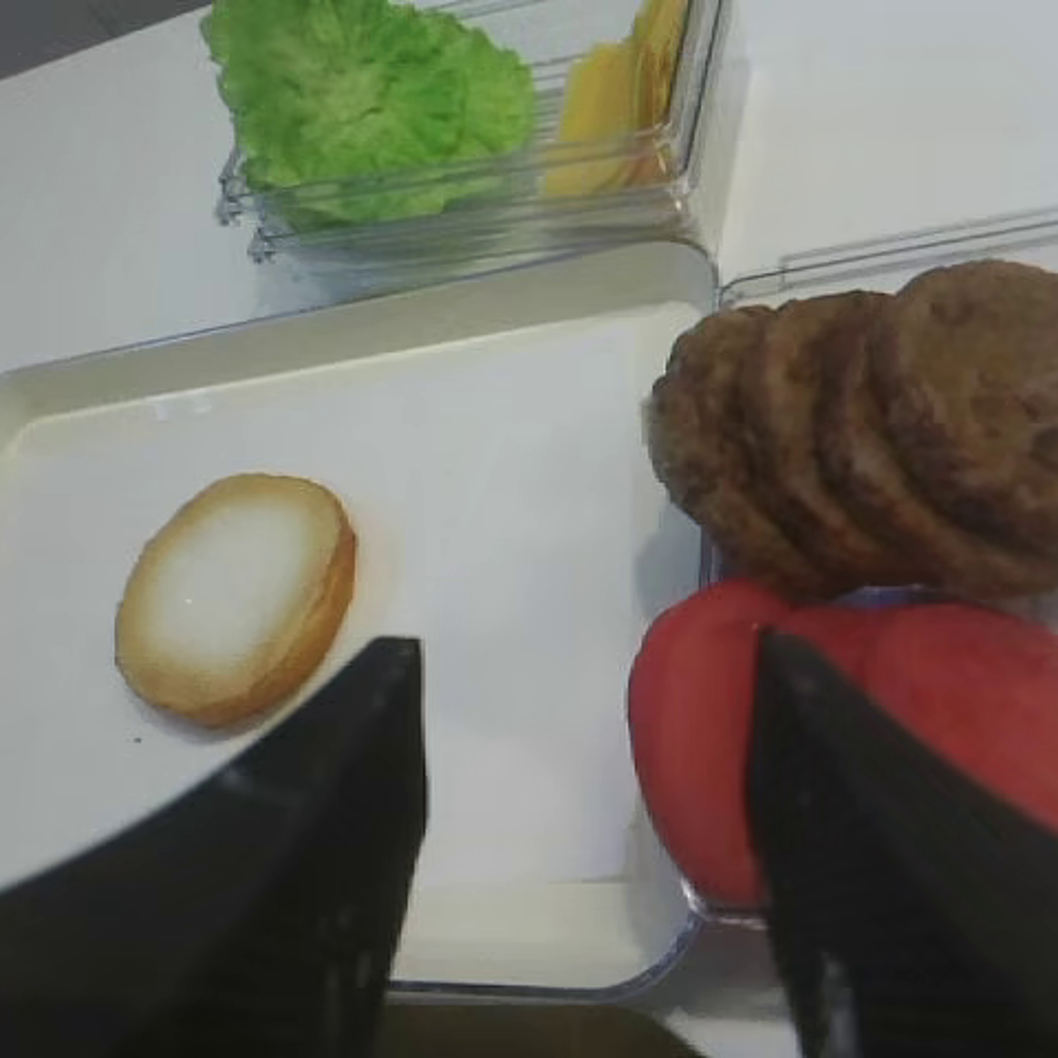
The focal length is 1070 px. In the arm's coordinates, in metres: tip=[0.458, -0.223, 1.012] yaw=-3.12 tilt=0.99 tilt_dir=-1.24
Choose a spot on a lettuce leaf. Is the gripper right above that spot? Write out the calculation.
Lettuce leaf: at (344, 89)
Where the gripper would land: (904, 989)
Offset right in the picture ≈ -0.169 m
Offset up in the picture ≈ 0.349 m
Picture right, in the arm's axes = (cos(yaw), sin(yaw)) = (cos(-3.12), sin(-3.12)) = (-1.000, -0.022)
Picture up, in the arm's axes = (-sin(yaw), cos(yaw)) = (0.022, -1.000)
Move = offset right × picture right + offset up × picture up = -0.169 × (-1.000, -0.022) + 0.349 × (0.022, -1.000) = (0.177, -0.345) m
Goal = tip + move = (0.458, -0.223) + (0.177, -0.345) = (0.635, -0.568) m
Length of the move = √(0.177² + (-0.345)²) = 0.388 m
Lined up (within 0.02 m)? 0.388 ≥ 0.02, so no
